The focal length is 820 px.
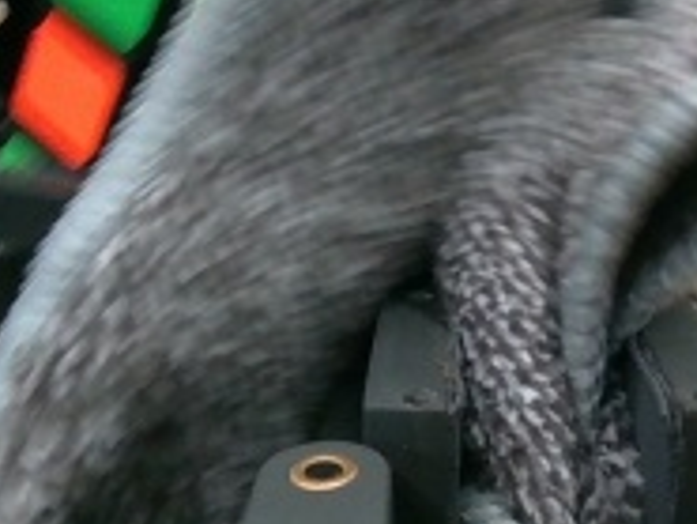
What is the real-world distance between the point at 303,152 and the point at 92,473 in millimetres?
46

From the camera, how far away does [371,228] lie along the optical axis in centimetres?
9.5

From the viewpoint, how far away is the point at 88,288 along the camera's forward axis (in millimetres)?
107

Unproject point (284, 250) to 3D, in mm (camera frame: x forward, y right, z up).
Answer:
(108, -8, 1)

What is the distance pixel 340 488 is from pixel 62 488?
37mm

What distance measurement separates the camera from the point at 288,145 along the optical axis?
107 mm

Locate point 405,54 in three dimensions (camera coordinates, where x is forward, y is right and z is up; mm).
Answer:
(106, 8, 27)

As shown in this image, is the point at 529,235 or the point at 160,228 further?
the point at 160,228

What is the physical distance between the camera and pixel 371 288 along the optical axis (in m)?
0.090

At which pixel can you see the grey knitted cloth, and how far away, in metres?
(420, 197), 0.090 metres

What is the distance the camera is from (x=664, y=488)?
0.072m

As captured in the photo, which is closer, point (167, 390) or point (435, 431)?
point (435, 431)

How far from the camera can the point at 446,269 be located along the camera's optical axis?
8.8 cm

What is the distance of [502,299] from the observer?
0.083 meters

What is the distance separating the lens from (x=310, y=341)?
92 mm

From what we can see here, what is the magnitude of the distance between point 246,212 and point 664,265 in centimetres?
5.3
